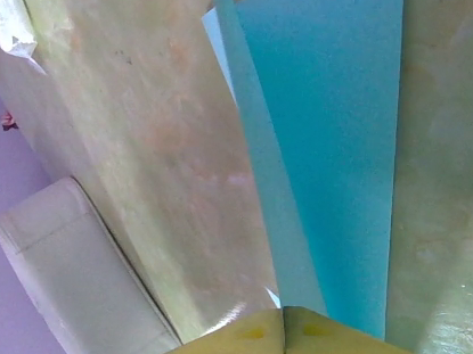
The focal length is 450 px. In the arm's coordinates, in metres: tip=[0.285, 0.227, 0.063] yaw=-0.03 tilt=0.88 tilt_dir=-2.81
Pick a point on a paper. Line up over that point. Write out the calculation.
Paper: pixel (309, 48)
Going straight down, the gripper lands at: (424, 207)
Offset right in the image ≈ -0.038 m
Offset up in the image ≈ 0.035 m
Image right, in the arm's axes = (cos(yaw), sin(yaw)) = (cos(-0.03), sin(-0.03)) = (1.000, -0.030)
Image up, in the arm's axes = (-sin(yaw), cos(yaw)) = (0.030, 1.000)
Move = offset right · image right + offset up · image up = -0.038 · (1.000, -0.030) + 0.035 · (0.030, 1.000) = (-0.037, 0.036) m
New position = tip + move = (0.285, 0.227) + (-0.037, 0.036) = (0.248, 0.263) m
Distance to move = √((-0.037)² + 0.036²) = 0.052 m
Lined up before moving (within 0.02 m)? 0.052 ≥ 0.02, so no
